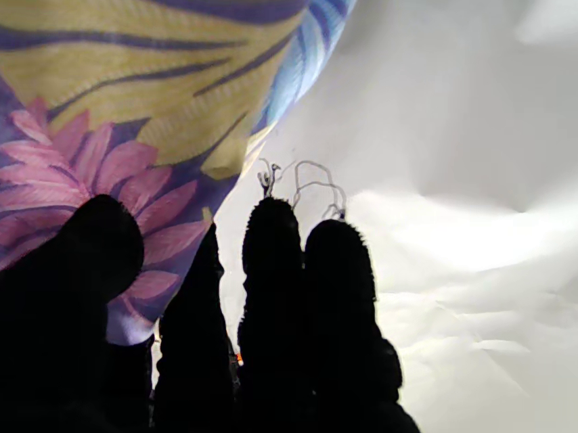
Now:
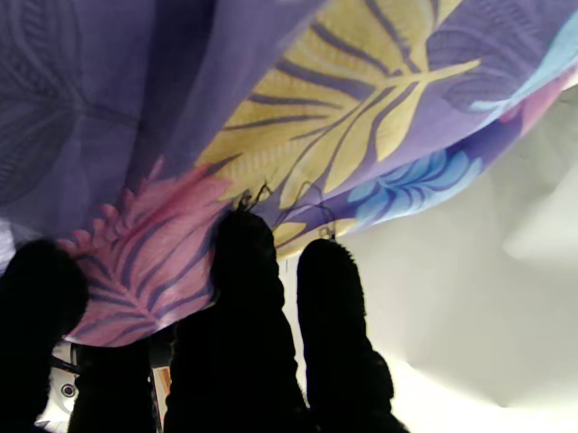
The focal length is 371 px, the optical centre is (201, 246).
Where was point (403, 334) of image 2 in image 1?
[409, 164]
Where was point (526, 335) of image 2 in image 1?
[541, 130]
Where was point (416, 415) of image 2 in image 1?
[430, 242]
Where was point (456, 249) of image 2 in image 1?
[459, 54]
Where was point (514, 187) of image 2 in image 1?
out of view
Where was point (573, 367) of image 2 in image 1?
out of view
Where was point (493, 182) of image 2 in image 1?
out of view
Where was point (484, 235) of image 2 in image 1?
[490, 26]
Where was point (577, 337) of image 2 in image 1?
out of view
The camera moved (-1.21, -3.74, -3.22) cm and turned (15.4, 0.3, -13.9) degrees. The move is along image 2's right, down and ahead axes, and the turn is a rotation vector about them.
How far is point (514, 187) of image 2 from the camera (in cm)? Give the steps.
Same point in image 1: out of view, so can't triangulate
Depth ≈ 54.7 cm
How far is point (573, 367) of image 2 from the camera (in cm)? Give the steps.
Same point in image 1: out of view, so can't triangulate
Depth ≈ 48.2 cm
